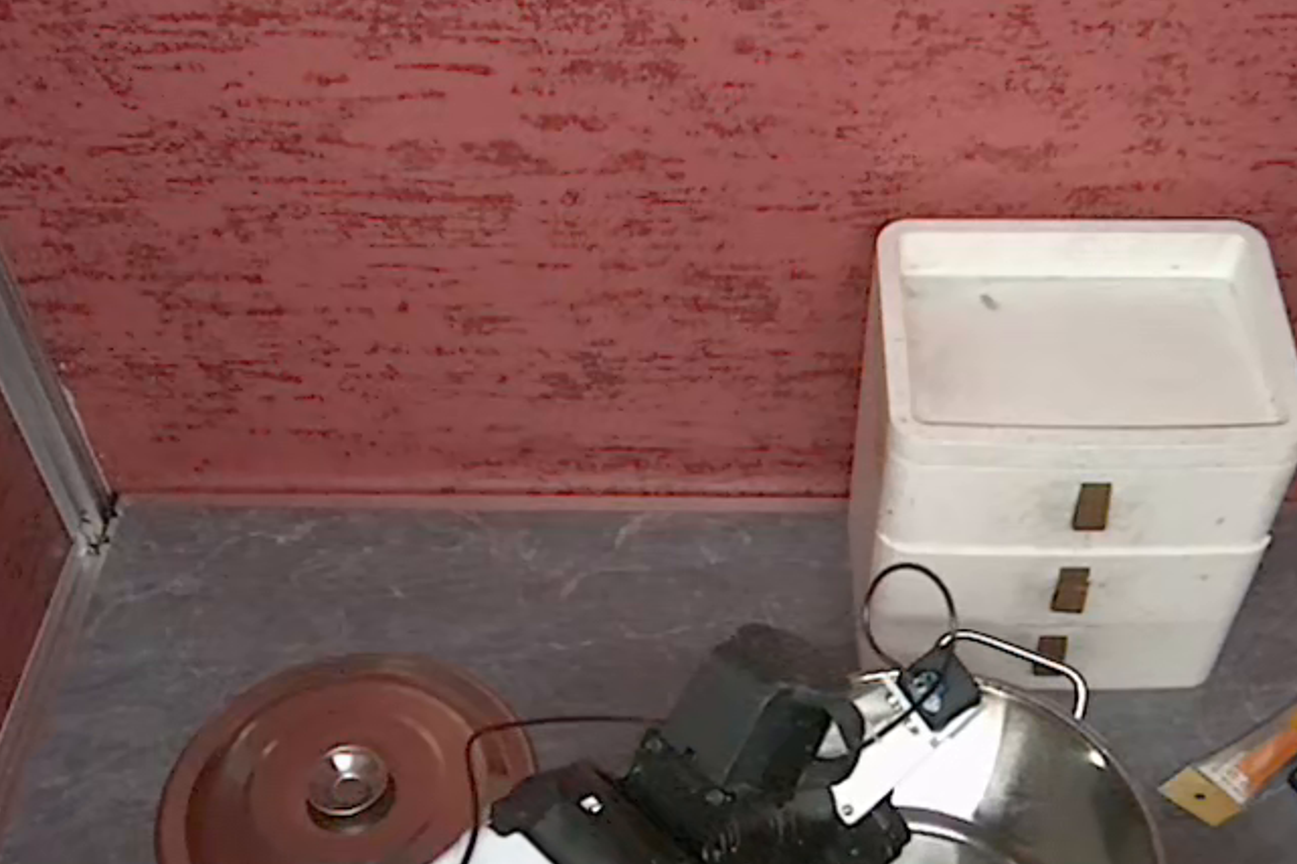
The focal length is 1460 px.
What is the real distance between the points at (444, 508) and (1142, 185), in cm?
60.9
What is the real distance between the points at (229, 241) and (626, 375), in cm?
31.1
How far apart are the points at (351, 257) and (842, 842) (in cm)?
62.4
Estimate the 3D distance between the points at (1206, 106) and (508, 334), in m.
0.527
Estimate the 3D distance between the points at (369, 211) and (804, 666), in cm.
57.6
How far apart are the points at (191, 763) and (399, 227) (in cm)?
41.7
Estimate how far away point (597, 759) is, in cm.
107.0
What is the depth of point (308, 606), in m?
1.169
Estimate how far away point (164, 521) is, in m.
1.224
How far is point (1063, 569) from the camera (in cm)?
100.7
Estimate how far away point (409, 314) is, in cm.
112.1
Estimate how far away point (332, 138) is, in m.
1.004
